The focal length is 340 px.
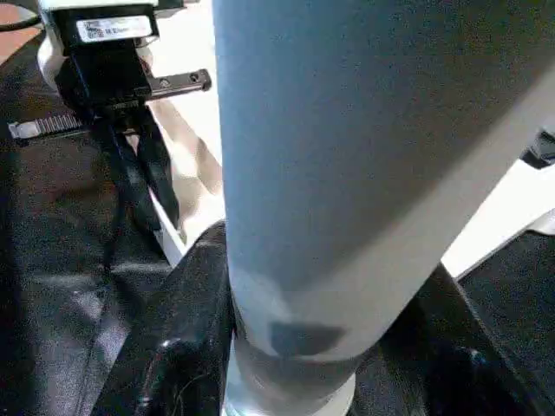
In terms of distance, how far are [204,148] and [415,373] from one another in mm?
251

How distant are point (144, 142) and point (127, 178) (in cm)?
2.6

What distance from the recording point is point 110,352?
17.4 centimetres

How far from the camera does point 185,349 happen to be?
62 millimetres

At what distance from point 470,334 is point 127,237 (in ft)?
0.69

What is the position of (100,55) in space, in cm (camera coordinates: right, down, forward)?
(-10.2, -9.1, 19.7)

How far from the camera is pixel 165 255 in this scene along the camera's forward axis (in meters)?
0.22

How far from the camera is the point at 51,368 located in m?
0.17

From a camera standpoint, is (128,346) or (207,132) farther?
(207,132)

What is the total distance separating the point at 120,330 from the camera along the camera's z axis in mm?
182

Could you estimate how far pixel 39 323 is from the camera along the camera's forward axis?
178mm

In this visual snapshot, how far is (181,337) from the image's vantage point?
63 mm

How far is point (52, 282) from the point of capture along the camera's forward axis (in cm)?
19.4

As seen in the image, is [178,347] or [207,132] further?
[207,132]

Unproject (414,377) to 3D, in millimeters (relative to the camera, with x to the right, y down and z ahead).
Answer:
(30, 36, 73)

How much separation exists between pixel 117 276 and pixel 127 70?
4.88 inches
